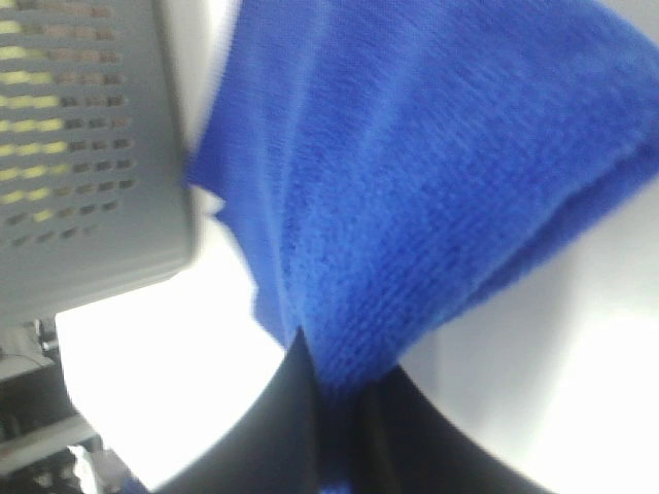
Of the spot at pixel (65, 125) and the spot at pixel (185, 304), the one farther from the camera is the spot at pixel (185, 304).
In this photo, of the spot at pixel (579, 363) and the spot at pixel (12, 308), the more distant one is the spot at pixel (12, 308).
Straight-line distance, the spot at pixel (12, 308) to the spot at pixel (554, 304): 21.3 cm.
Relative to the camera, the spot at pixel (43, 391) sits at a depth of 241.8 cm.
